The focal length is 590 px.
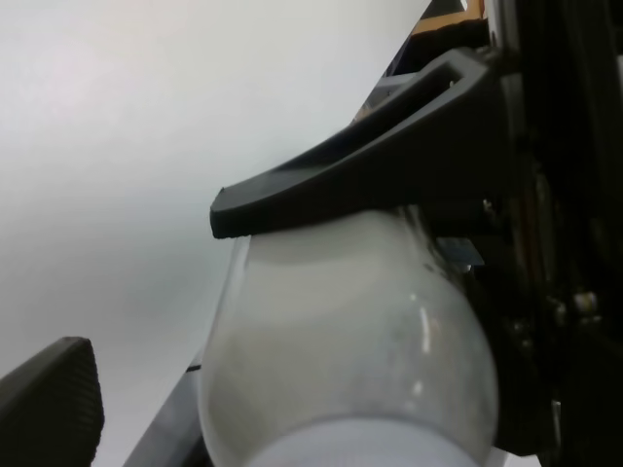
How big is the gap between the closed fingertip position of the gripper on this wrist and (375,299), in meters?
0.02

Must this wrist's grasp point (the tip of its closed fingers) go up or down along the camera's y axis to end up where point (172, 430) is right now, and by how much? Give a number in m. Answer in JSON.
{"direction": "down", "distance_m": 0.107}

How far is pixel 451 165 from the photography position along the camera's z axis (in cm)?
12.0

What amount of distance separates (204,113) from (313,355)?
0.33 metres

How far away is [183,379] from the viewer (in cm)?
41.6

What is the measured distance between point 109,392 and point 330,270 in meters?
0.29

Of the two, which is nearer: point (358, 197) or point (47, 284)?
point (358, 197)

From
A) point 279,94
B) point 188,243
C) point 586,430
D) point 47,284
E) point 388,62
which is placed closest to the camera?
point 586,430

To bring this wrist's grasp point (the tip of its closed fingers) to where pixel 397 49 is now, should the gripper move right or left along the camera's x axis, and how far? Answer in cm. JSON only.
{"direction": "right", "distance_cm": 8.3}

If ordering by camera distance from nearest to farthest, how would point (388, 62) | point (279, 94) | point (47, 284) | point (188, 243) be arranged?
point (47, 284)
point (188, 243)
point (279, 94)
point (388, 62)

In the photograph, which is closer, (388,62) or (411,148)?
(411,148)

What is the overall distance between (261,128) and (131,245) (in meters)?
0.14

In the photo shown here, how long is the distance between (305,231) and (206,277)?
1.006ft

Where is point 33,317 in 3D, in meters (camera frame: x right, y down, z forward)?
(-0.156, 0.046, 0.333)

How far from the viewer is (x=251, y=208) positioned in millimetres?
133

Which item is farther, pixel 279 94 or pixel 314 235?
pixel 279 94

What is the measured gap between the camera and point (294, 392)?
117 millimetres

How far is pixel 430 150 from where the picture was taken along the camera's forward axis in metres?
0.12

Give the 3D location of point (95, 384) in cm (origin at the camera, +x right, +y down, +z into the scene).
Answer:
(-4.4, 3.0, 11.9)

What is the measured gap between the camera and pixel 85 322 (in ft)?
1.17

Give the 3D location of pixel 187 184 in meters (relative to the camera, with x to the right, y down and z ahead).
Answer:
(-0.088, -0.035, 0.410)

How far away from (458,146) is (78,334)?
300 mm

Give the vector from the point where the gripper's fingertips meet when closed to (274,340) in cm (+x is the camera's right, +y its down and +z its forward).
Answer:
(-1.2, -0.6, 0.1)

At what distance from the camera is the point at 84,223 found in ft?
1.16

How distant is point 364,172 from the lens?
12.4 cm

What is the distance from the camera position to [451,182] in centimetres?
12.1

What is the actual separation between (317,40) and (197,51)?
13.8 centimetres
